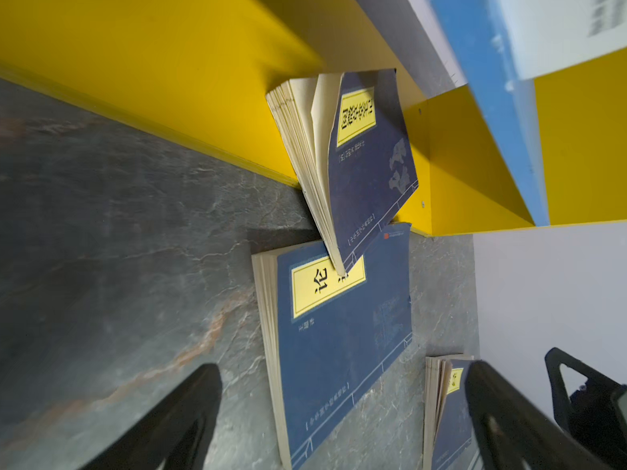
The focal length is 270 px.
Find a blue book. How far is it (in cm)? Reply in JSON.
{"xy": [337, 114], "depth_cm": 18.5}
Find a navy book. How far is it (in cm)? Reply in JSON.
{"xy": [446, 409], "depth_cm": 36.8}
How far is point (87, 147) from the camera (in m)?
0.113
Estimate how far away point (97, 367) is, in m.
0.109
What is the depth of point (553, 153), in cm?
31.3
